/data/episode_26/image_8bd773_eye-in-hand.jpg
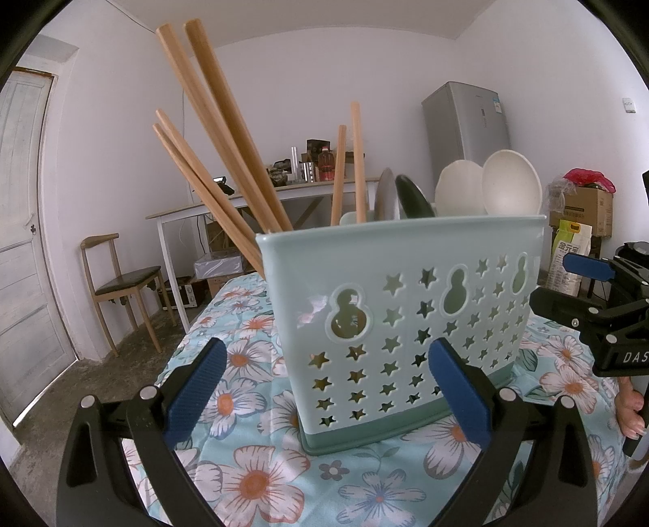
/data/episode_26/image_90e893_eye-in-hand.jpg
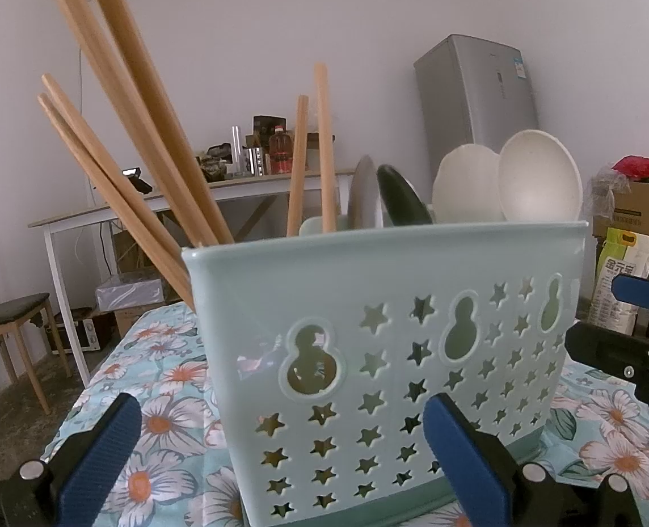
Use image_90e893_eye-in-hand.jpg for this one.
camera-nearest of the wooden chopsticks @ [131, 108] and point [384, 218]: The wooden chopsticks @ [131, 108]
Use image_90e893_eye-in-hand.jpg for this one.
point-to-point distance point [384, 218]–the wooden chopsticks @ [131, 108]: 8.8 centimeters
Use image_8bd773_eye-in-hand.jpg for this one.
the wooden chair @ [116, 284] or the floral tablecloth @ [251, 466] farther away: The wooden chair
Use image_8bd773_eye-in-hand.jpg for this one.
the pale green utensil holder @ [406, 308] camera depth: 11.1 centimeters
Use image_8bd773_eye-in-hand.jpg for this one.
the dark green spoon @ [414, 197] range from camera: 11.3 centimeters
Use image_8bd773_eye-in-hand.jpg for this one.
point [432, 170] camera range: 211.1 centimeters
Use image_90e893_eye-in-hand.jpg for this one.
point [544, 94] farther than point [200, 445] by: 159.3 centimeters
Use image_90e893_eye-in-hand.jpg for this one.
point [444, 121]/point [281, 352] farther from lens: Point [444, 121]
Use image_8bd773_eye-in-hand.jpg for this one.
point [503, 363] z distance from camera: 14.8 centimeters
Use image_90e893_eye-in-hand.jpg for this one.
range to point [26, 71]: 127.2 centimeters
